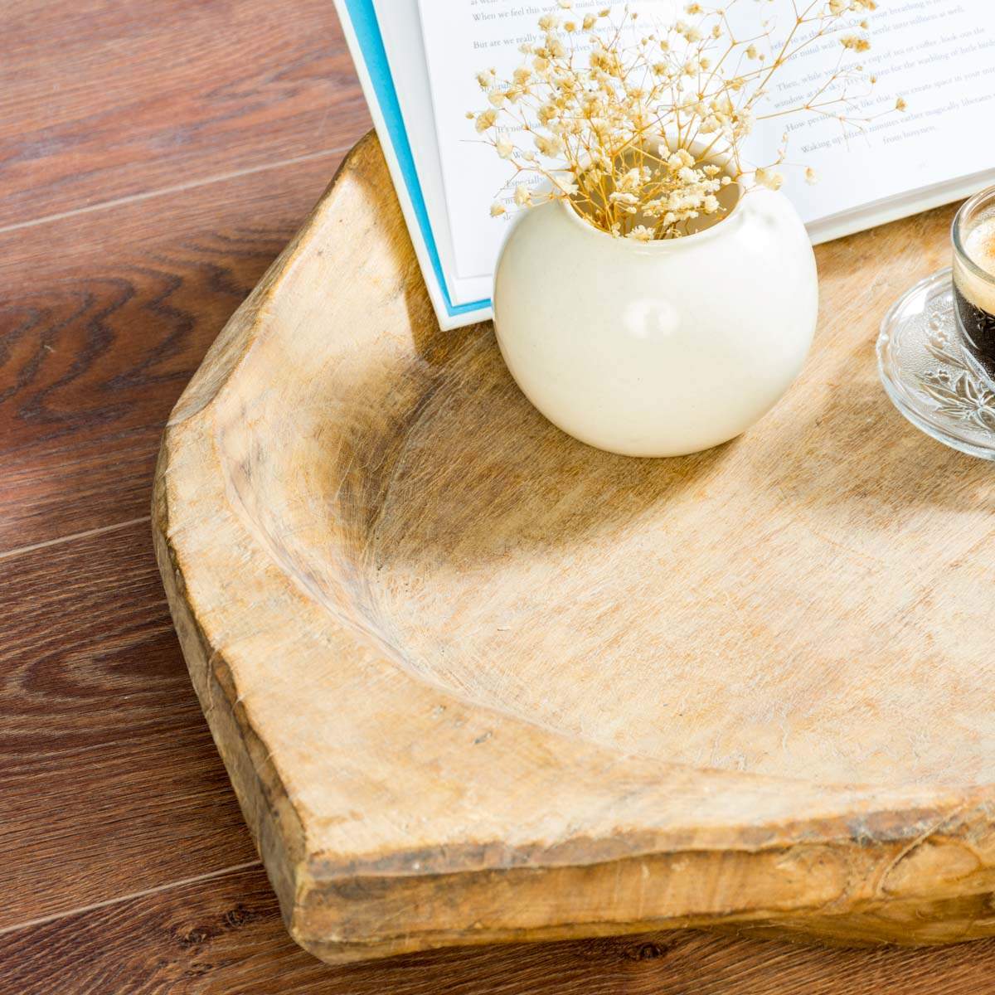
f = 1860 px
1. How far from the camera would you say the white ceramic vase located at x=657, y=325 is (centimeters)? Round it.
Maybe 76 cm.
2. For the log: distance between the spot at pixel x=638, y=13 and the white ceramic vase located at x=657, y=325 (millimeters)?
About 202 mm apart.
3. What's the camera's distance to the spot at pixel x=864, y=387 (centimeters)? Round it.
I'd estimate 86 cm.
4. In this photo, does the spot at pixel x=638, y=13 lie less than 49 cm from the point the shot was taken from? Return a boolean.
false
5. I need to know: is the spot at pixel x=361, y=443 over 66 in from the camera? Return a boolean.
false
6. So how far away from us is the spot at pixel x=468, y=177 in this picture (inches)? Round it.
Depth: 34 in.
